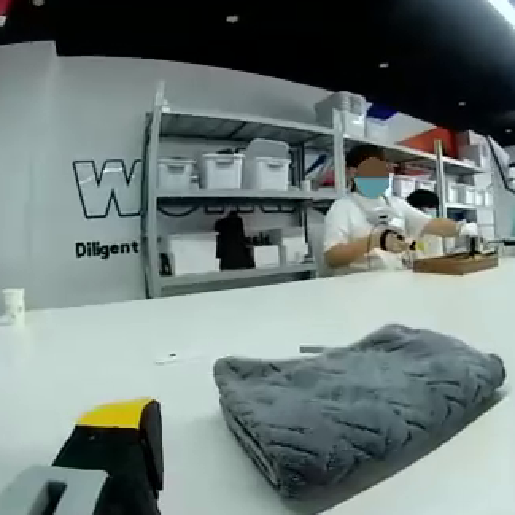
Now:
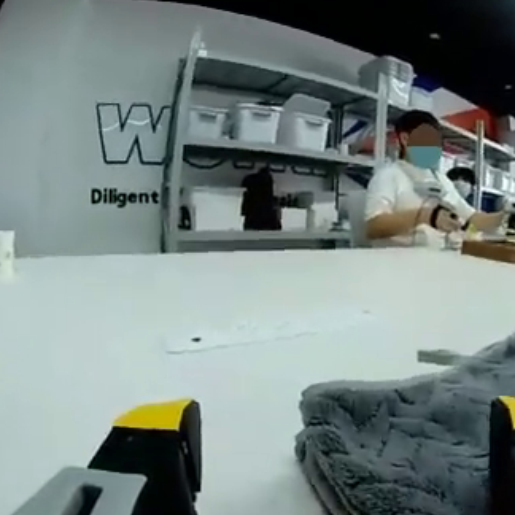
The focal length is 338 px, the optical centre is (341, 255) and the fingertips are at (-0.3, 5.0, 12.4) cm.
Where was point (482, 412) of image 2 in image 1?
[321, 375]
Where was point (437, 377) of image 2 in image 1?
[306, 358]
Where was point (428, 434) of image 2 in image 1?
[281, 385]
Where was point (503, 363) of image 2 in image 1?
[358, 350]
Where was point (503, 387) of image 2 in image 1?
[344, 363]
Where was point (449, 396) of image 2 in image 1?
[303, 367]
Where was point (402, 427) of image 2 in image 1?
[267, 382]
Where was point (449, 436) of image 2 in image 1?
[293, 386]
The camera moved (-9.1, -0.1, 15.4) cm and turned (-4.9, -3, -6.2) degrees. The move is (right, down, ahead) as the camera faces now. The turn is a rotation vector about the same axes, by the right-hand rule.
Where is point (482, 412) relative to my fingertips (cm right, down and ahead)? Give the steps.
In image 1: (321, 375)
Lens distortion: too large to triangulate
Depth by eye ≈ 15.4 cm
Right of the camera ≈ 7.5 cm
Down from the camera ≈ 8.3 cm
From the fingertips = (right, down, depth) - fingertips = (7.5, 8.3, 15.4) - (-0.3, 5.0, 12.4) = (7.8, 3.3, 3.0) cm
Would the fingertips close on that exact spot? no
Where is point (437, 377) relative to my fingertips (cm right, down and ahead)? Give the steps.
In image 1: (306, 358)
Lens distortion: too large to triangulate
Depth by eye ≈ 19.6 cm
Right of the camera ≈ 6.1 cm
Down from the camera ≈ 7.7 cm
From the fingertips = (right, down, depth) - fingertips = (6.1, 7.7, 19.6) - (-0.3, 5.0, 12.4) = (6.4, 2.7, 7.2) cm
Would the fingertips close on that exact spot? no
